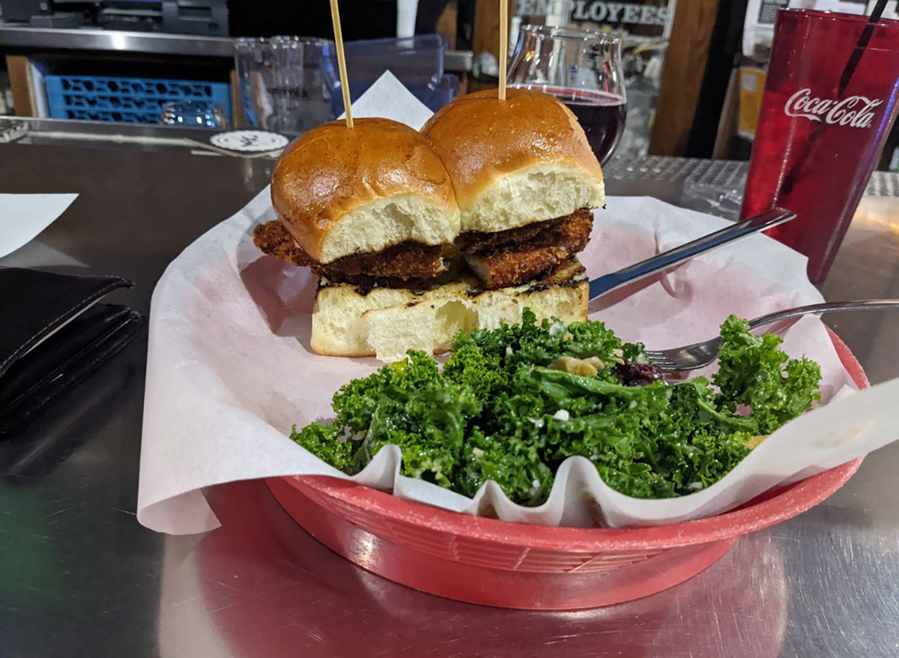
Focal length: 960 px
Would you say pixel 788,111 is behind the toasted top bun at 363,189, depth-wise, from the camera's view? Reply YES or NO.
YES
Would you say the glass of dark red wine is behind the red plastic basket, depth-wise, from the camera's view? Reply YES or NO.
YES
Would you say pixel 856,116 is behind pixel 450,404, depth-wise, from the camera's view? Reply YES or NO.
YES
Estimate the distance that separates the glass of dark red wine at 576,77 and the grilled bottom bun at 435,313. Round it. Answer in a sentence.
The estimated distance from the grilled bottom bun at 435,313 to the glass of dark red wine at 576,77 is 18 cm.
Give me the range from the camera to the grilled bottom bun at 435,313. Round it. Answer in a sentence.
The z-distance from the camera to the grilled bottom bun at 435,313 is 44 cm.
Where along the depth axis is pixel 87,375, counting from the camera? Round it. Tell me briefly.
The distance between the lens and pixel 87,375 is 40 cm.
